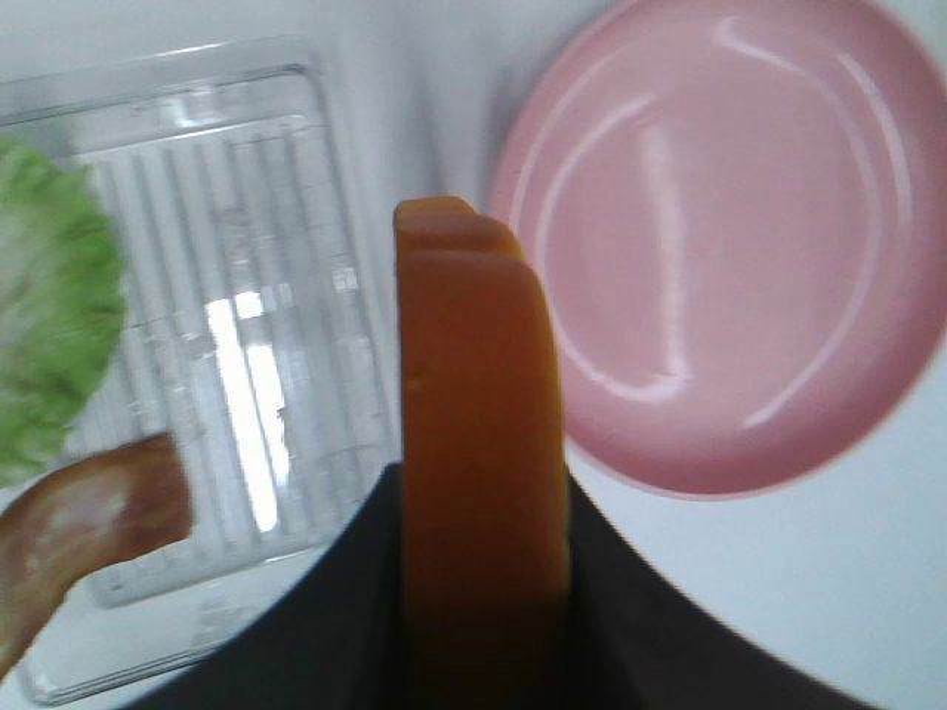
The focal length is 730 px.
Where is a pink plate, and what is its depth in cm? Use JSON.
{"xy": [721, 185], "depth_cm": 31.1}
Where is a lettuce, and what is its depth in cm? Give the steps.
Location: (61, 255)
Edge pixels: (62, 170), (62, 445)
Apparent size = 445 − 170 = 275 px
Real size ≈ 9.7 cm
Depth = focal length × real size ÷ apparent size = 730 × 9.7 ÷ 275 = 25.7 cm
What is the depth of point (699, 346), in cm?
32.0
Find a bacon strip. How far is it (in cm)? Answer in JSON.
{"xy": [116, 506], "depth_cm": 28.2}
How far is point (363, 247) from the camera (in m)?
0.293
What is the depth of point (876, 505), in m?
0.354
